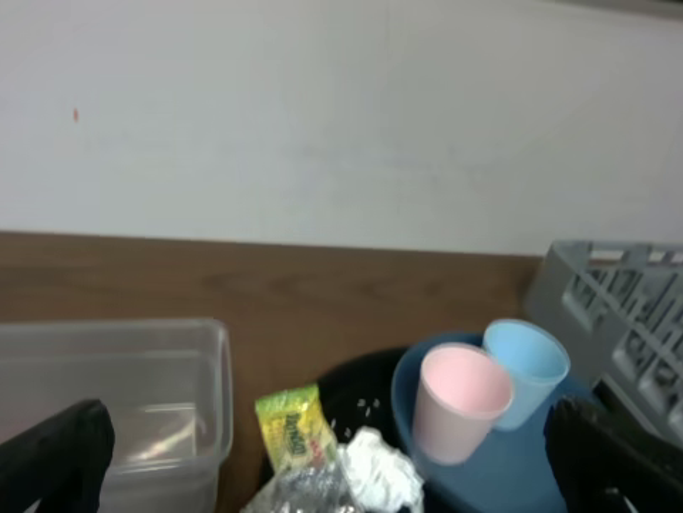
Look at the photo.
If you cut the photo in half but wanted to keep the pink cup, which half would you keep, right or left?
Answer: Right
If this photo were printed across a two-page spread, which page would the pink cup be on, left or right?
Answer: Right
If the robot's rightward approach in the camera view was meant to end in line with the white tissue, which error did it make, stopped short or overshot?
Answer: Stopped short
